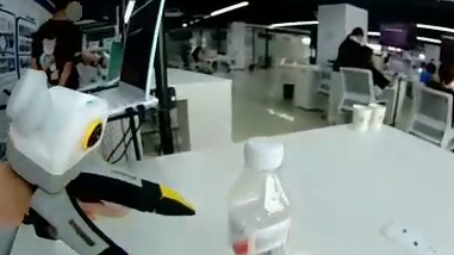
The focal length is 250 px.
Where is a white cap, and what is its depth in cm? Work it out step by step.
Location: (265, 154)
Endpoints: (244, 153), (283, 153)
Size in pixels = 283 - 244 = 39 px
Physical size ≈ 3.0 cm
Distance from the camera = focal length × physical size / size in pixels = 250 × 3.0 / 39 = 19.2 cm
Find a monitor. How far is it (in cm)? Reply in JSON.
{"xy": [141, 44], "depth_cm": 54.0}
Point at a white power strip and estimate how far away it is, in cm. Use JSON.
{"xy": [405, 235], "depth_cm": 32.0}
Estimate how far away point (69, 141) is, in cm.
13.9
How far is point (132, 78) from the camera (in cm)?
59.4
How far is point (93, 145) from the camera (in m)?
0.170
